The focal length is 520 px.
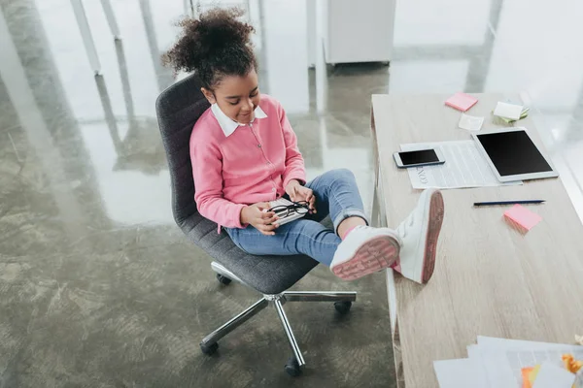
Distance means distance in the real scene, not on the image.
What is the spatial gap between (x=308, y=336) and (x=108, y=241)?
1.02 meters

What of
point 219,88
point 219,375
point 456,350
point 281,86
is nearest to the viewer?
point 456,350

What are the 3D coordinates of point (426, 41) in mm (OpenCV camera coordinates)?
(946, -1076, 3639)

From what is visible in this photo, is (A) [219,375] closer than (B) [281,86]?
Yes

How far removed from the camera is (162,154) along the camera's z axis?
9.18ft

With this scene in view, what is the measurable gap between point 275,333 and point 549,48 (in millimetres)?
2796

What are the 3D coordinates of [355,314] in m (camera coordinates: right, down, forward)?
(0.24, 0.45, 1.94)

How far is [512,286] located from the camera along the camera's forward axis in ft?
3.84

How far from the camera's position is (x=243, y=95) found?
1.47 metres

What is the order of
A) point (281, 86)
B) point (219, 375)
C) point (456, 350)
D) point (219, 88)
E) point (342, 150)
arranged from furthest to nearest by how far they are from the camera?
point (281, 86), point (342, 150), point (219, 375), point (219, 88), point (456, 350)

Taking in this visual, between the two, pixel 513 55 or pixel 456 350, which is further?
pixel 513 55

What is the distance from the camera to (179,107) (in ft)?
4.98

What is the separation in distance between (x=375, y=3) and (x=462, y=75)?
0.71 meters

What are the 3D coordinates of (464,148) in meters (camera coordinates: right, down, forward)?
(0.53, -0.14, 1.57)

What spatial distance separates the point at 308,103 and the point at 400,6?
1540mm

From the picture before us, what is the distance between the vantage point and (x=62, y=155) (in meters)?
2.82

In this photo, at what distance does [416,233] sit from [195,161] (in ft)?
2.28

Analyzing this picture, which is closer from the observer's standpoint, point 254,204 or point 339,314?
point 254,204

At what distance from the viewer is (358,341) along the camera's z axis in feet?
6.07

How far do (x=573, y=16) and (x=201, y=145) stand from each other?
3.46 metres

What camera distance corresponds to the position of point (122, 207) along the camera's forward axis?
247 cm

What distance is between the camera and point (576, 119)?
9.26 feet

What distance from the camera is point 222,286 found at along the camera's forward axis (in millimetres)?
2078
